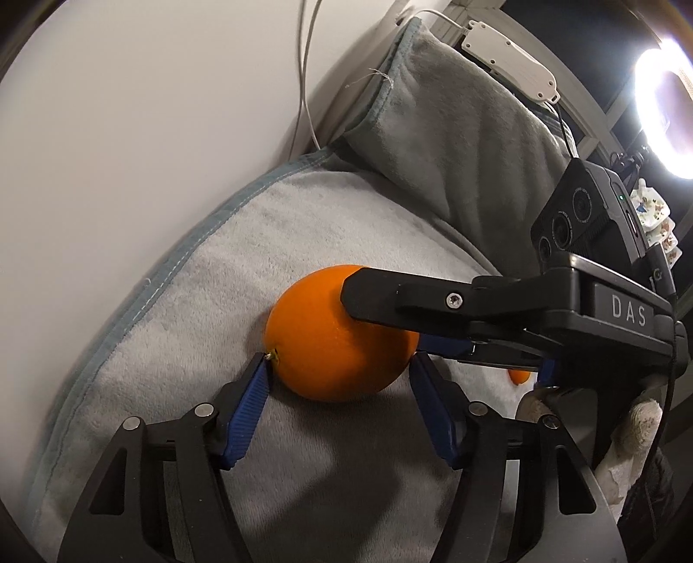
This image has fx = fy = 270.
depth from camera for the point at (125, 395) 0.078 meters
Looking at this photo, what's the depth of the point at (260, 200)? 0.188 meters
Which of the point at (250, 348) and the point at (392, 137) is the camera farther from? the point at (392, 137)
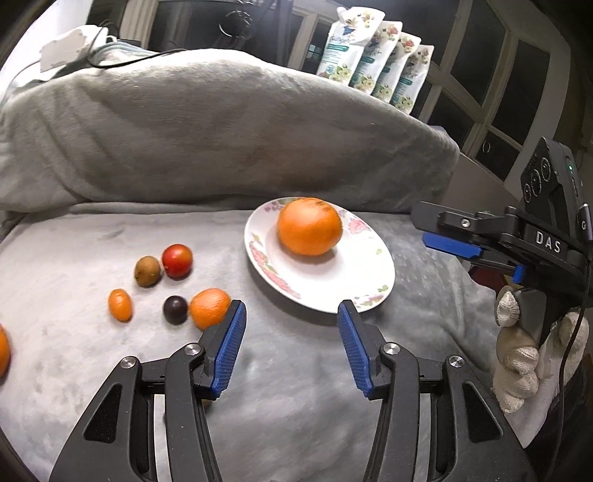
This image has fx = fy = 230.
depth from camera for the point at (259, 77) 0.192 meters
Looking at this photo, what's the depth of the point at (414, 92)? 0.401 meters
Which of the point at (336, 196) and the point at (208, 166) is the camera farther from? the point at (336, 196)
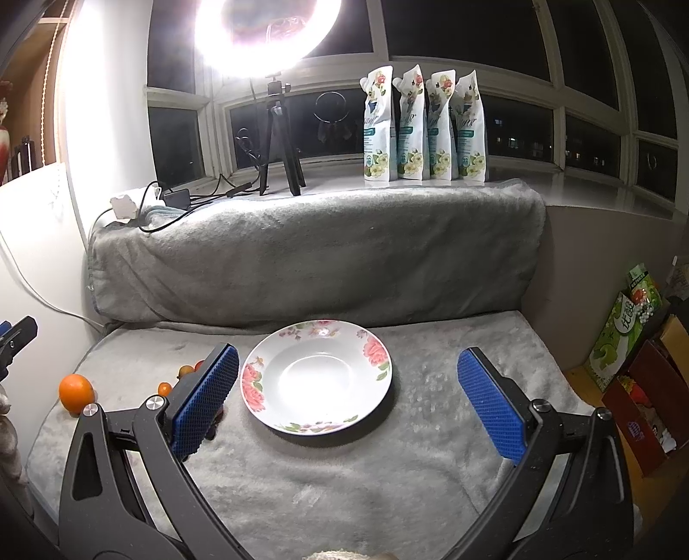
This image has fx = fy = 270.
depth from camera for the point at (492, 477) 0.162 meters
Looking at this photo, what's the depth of the point at (562, 234)? 0.324 meters
Which of the point at (175, 119) and the point at (535, 334) is the camera farther from? the point at (175, 119)
